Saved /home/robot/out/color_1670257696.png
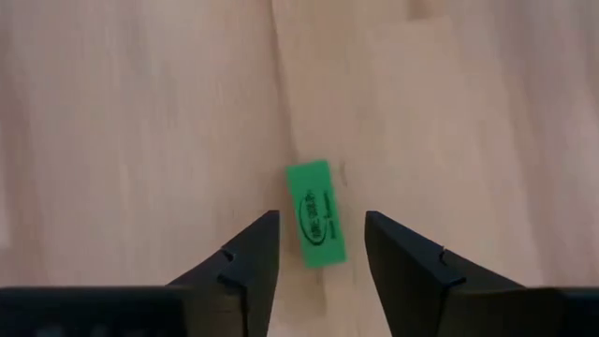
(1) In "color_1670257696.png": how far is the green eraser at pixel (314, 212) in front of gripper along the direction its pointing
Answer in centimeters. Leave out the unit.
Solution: 2.9
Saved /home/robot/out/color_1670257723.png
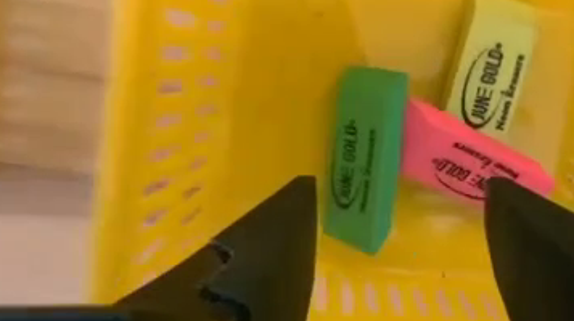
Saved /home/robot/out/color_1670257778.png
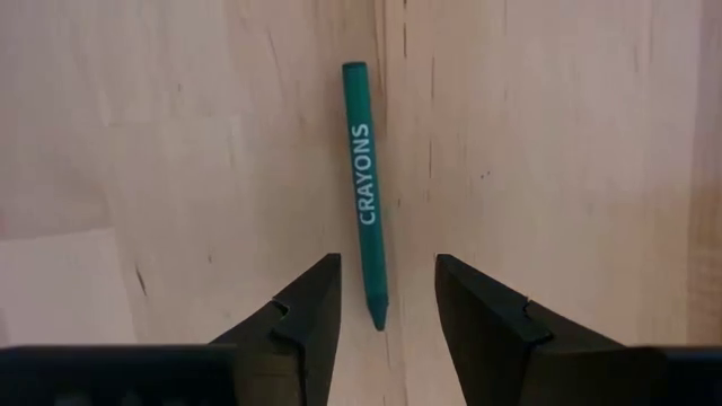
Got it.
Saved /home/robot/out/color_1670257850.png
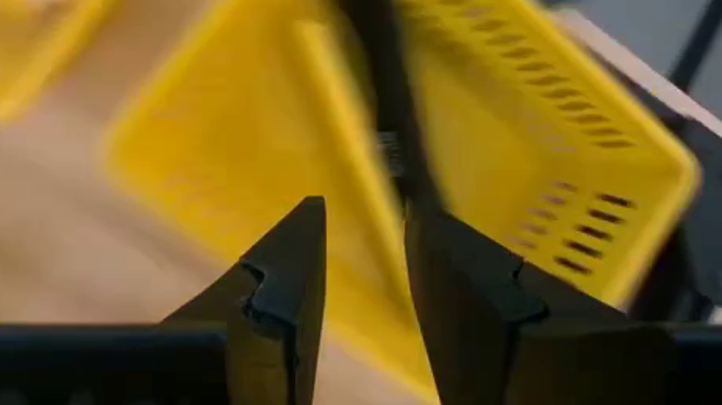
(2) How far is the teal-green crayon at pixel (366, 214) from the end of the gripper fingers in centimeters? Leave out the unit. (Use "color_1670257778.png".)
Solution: 2.0
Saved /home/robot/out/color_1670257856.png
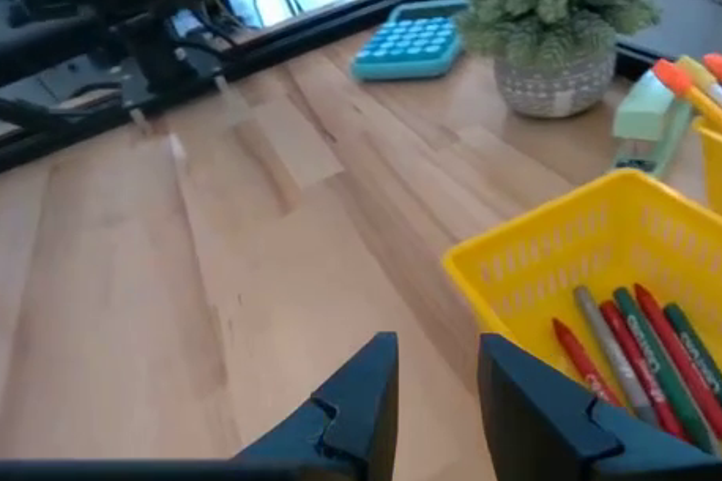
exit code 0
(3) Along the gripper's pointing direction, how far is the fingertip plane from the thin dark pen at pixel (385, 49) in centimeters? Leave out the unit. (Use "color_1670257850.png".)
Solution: 8.1
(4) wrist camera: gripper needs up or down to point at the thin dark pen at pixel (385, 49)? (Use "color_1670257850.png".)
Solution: up
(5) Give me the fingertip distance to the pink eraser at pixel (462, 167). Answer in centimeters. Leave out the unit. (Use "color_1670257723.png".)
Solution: 3.6
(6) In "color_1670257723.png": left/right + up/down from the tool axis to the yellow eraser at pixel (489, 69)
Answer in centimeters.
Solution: right by 2.6 / up by 1.3
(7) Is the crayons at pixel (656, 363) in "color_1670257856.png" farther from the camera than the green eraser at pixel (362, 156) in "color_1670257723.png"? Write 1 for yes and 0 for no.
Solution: 1
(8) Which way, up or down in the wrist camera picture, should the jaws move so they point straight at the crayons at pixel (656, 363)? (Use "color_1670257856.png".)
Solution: down
